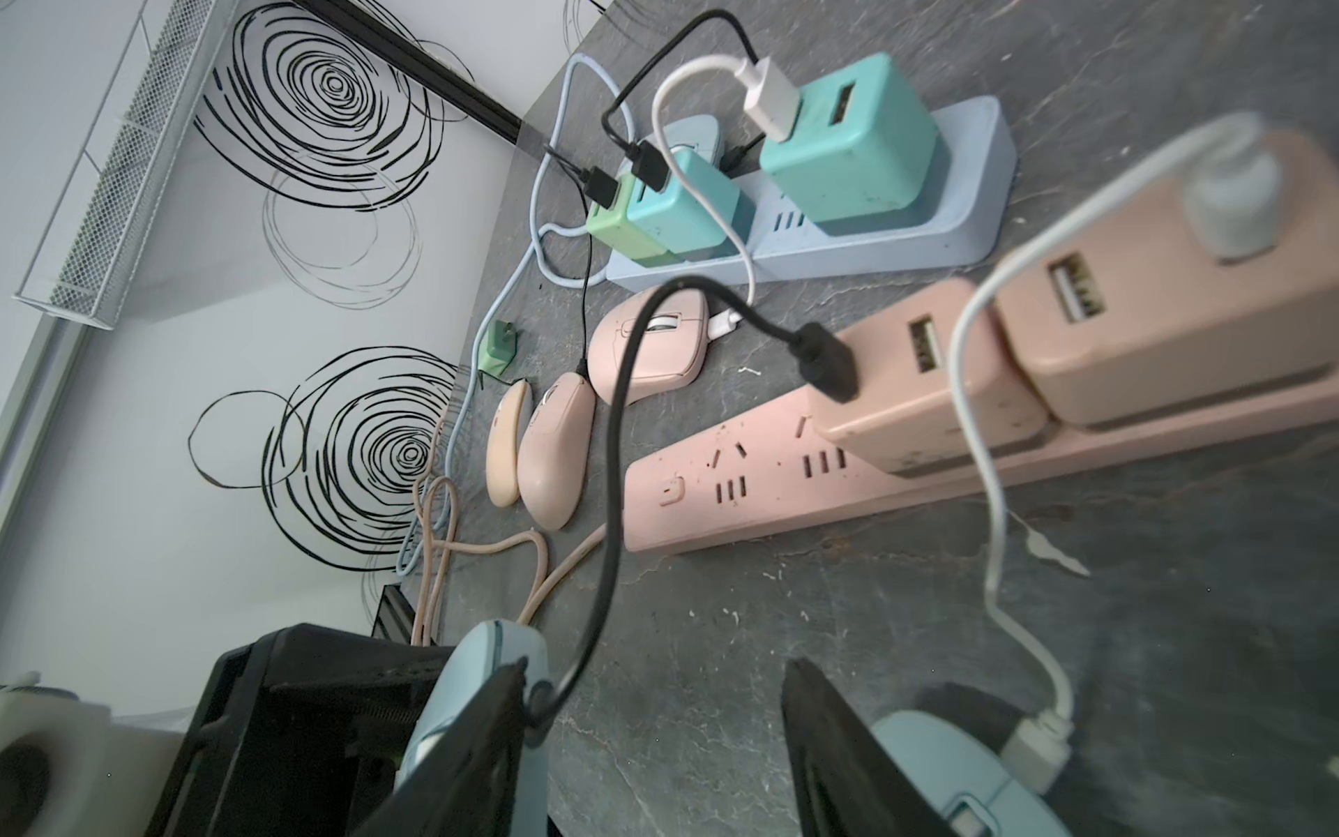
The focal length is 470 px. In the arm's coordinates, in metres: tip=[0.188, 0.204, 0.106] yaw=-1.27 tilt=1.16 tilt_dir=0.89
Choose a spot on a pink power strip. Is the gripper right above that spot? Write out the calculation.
Pink power strip: at (760, 486)
Going straight down, the gripper lands at: (903, 664)
Offset right in the image ~ -0.029 m
Offset up in the image ~ 0.056 m
Image right, in the arm's axes = (cos(yaw), sin(yaw)) = (cos(-1.27), sin(-1.27)) = (0.296, -0.955)
Image up, in the arm's axes = (-sin(yaw), cos(yaw)) = (0.955, 0.296)
Move = offset right * image right + offset up * image up = -0.029 * (0.296, -0.955) + 0.056 * (0.955, 0.296) = (0.045, 0.044) m
Target = tip + move = (0.188, 0.204) + (0.045, 0.044) = (0.233, 0.248) m
Distance to move = sqrt(0.045**2 + 0.044**2) = 0.063 m
Lined up (within 0.02 m)? 0.063 >= 0.02, so no
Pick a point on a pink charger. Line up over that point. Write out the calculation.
Pink charger: at (920, 378)
Going straight down, the gripper lands at: (903, 664)
Offset right in the image ~ 0.049 m
Offset up in the image ~ 0.055 m
Image right, in the arm's axes = (cos(yaw), sin(yaw)) = (cos(-1.27), sin(-1.27)) = (0.296, -0.955)
Image up, in the arm's axes = (-sin(yaw), cos(yaw)) = (0.955, 0.296)
Move = offset right * image right + offset up * image up = 0.049 * (0.296, -0.955) + 0.055 * (0.955, 0.296) = (0.067, -0.031) m
Target = tip + move = (0.188, 0.204) + (0.067, -0.031) = (0.255, 0.173) m
Distance to move = sqrt(0.067**2 + (-0.031)**2) = 0.074 m
Lined up before the move (within 0.02 m)? 0.074 >= 0.02, so no
